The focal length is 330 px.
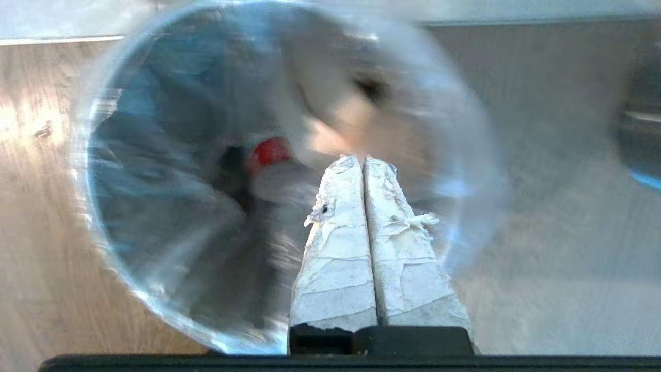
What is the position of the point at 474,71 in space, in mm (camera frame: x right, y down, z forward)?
(190, -155, 447)

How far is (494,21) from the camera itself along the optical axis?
430 mm

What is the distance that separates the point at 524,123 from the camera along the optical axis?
0.458 m

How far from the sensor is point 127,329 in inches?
24.44

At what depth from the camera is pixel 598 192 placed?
1.552ft

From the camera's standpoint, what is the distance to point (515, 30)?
430 millimetres

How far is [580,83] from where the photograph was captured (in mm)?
440

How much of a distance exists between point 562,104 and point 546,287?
0.279m

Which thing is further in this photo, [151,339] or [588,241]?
[151,339]

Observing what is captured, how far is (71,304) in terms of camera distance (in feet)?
2.014

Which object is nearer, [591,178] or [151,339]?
[591,178]

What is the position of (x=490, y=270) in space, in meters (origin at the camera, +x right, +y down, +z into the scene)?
(0.248, 0.131, 0.520)

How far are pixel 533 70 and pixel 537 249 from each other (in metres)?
0.262

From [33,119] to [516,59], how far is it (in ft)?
2.352

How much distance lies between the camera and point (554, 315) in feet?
1.747

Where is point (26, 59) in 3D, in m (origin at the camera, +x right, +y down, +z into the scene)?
(-0.454, -0.189, 0.491)

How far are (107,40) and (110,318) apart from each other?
487 mm

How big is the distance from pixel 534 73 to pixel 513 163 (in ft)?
0.399

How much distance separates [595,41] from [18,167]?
873mm

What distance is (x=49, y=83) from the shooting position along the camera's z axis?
0.498m
